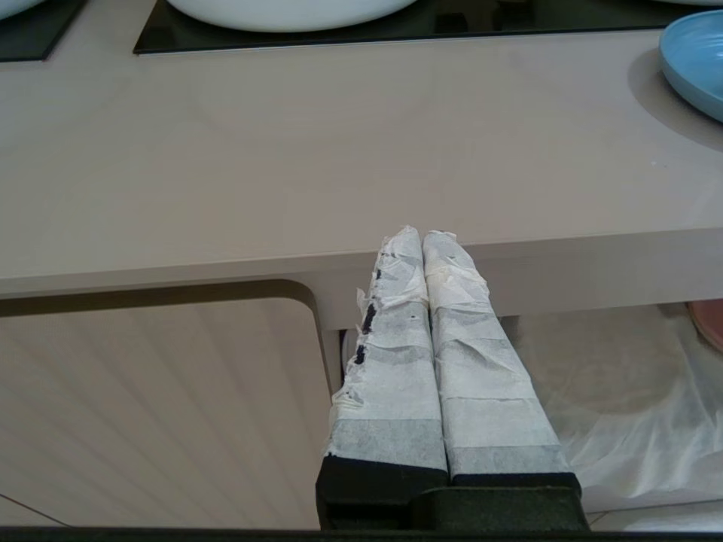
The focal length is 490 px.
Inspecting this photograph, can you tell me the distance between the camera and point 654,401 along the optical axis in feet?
2.219

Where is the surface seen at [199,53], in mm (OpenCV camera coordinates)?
(-154, -209, 479)

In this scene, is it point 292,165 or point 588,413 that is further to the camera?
point 588,413

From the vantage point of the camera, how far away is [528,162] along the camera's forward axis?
35.8 centimetres

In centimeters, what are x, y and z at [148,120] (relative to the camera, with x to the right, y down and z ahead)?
(-17.5, -12.5, 41.4)

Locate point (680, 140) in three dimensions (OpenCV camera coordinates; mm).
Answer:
(247, -101, 366)

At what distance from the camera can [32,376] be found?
39.7 centimetres

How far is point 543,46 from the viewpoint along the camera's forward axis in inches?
18.24

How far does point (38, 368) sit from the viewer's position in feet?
1.279

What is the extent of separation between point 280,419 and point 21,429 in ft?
0.762

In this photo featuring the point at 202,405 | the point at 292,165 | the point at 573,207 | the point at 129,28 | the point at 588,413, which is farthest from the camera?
the point at 588,413

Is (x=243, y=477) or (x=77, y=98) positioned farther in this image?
(x=243, y=477)

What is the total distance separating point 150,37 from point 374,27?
0.225m

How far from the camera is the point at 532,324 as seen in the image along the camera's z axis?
75.8 cm

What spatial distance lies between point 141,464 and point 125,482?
0.062 meters

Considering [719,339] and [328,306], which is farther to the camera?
[719,339]

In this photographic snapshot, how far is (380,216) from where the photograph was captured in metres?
0.331

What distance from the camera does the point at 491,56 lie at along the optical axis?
0.454m

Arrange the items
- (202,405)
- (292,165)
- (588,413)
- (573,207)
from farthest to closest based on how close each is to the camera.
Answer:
1. (588,413)
2. (202,405)
3. (292,165)
4. (573,207)

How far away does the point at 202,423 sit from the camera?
1.525 ft

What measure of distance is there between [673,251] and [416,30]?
317 mm

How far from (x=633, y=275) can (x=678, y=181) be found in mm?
74

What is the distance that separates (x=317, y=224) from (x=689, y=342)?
2.203 feet
